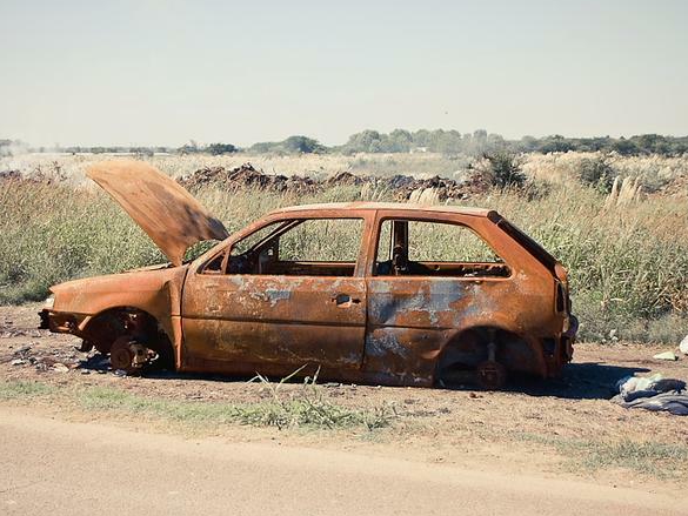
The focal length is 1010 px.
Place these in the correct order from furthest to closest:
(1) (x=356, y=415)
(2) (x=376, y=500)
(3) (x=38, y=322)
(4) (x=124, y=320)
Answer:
(3) (x=38, y=322) > (4) (x=124, y=320) > (1) (x=356, y=415) > (2) (x=376, y=500)

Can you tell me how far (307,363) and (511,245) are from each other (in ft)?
6.46

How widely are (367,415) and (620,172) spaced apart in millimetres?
31652

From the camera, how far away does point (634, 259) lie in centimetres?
1294

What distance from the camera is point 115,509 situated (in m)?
5.57

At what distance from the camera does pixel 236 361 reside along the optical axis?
8.68 meters

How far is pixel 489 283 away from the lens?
8.25m

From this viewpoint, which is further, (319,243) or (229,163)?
(229,163)

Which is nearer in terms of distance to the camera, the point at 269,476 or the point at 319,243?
the point at 269,476

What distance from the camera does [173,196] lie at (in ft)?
31.3

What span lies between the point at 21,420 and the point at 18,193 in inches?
446

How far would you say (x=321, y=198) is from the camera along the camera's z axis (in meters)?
21.9

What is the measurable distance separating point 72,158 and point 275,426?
6557 centimetres

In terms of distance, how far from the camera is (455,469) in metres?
6.35

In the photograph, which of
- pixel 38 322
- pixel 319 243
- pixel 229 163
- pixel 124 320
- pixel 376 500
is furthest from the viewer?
pixel 229 163

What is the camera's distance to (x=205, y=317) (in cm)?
863

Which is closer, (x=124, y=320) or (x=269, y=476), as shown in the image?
(x=269, y=476)

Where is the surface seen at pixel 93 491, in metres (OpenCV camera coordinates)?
(-1.45, 1.35, 5.85)

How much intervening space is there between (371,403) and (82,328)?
2761mm

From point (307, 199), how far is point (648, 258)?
8.76m

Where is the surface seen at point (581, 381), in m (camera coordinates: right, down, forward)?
(2.18, 1.13, 9.33)

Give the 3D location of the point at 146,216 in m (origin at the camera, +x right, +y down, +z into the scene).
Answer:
(-1.79, -0.37, 9.17)

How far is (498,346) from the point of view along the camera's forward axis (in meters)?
8.50
